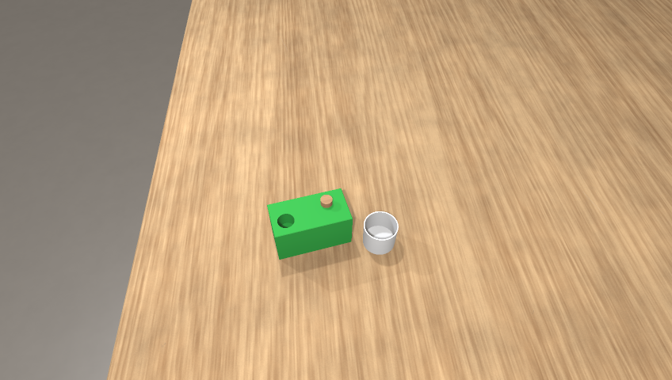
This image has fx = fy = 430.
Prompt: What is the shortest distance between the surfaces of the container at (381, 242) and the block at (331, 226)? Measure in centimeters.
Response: approximately 1.1 cm

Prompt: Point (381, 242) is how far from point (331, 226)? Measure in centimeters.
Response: approximately 5.2 cm

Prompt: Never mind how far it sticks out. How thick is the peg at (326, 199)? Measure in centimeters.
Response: approximately 1.2 cm

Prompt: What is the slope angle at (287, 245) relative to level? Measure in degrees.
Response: approximately 90 degrees

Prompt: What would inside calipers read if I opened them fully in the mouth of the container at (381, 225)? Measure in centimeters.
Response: approximately 3.2 cm

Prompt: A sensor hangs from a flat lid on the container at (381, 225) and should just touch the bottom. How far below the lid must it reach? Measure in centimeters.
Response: approximately 2.4 cm

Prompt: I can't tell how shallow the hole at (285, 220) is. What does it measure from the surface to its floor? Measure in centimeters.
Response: approximately 1.6 cm

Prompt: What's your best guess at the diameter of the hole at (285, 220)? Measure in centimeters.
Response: approximately 1.7 cm

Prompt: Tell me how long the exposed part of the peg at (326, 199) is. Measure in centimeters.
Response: approximately 0.6 cm

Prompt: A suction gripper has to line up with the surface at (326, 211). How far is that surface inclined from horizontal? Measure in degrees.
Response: approximately 1 degree

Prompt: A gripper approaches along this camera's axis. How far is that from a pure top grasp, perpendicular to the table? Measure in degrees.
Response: approximately 38 degrees

